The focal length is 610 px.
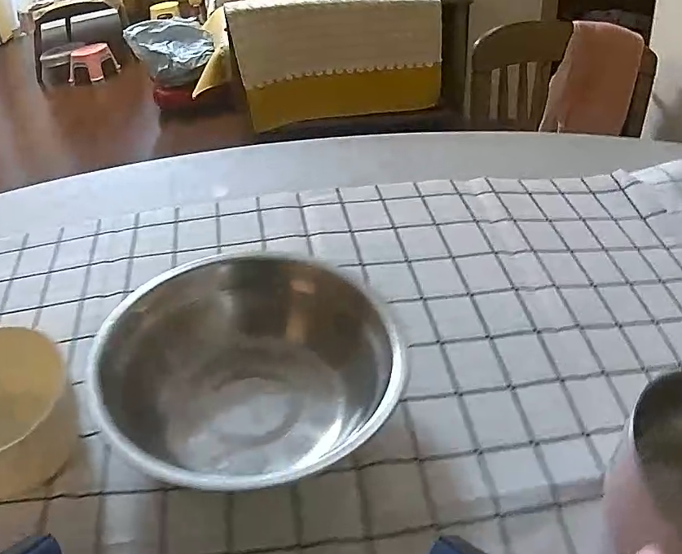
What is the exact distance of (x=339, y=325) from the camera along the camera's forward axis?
15.30 inches

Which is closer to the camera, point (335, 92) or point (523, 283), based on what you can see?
point (523, 283)

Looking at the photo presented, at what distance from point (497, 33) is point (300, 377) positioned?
85.1 centimetres

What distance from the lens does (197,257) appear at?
1.678 feet

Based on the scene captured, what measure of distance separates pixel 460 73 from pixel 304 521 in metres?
2.051

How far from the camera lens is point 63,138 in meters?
2.494

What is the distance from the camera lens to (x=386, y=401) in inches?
12.59

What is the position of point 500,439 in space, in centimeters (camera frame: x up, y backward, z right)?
(-9.8, -36.5, 10.3)

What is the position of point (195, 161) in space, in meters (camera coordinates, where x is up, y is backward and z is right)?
(0.130, -0.649, -0.155)

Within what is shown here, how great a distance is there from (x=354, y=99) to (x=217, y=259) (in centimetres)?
177.4

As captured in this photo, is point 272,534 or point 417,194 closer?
point 272,534

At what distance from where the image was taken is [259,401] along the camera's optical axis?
38.7cm

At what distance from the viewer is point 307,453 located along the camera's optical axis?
13.94 inches

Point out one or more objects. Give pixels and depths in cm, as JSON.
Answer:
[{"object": "wide steel bowl", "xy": [248, 371], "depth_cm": 40.4}, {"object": "table", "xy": [342, 159], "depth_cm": 64.2}]

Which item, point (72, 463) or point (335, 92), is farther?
point (335, 92)

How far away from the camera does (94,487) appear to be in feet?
1.086

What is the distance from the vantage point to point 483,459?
1.159 ft

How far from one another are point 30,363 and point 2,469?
8.7 cm
